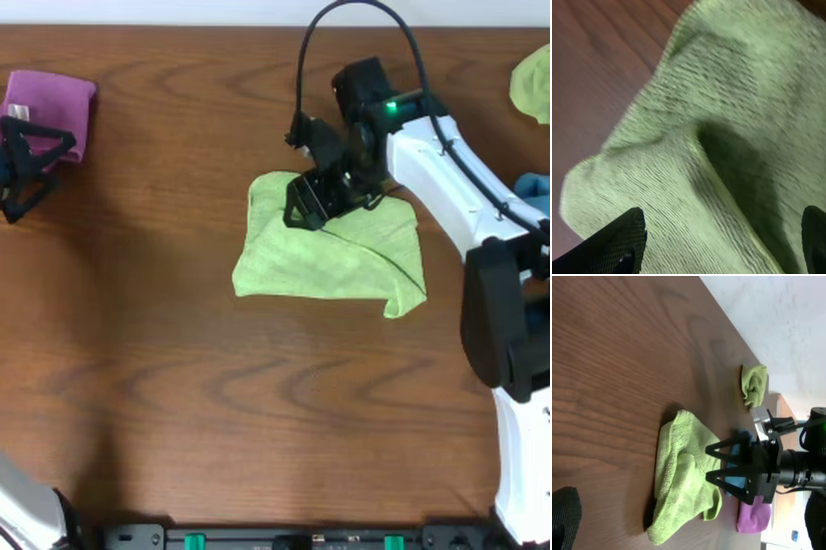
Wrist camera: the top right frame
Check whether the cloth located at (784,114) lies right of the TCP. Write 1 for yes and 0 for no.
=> 1
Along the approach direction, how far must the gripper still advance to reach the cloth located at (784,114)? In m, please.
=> 0.036m.
